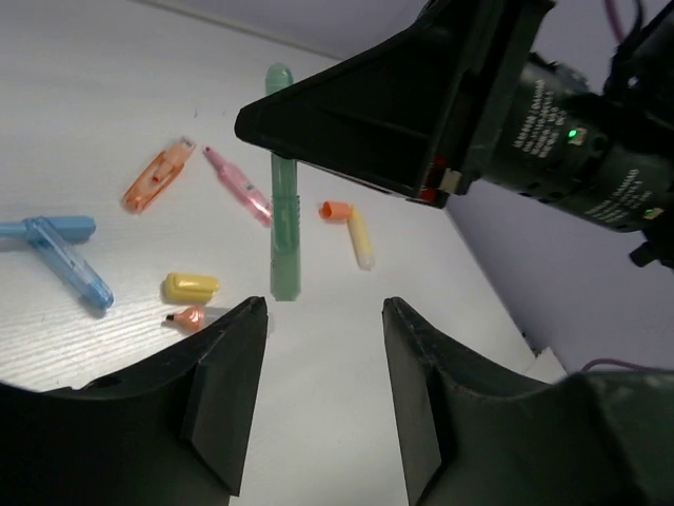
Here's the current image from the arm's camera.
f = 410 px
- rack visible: nope
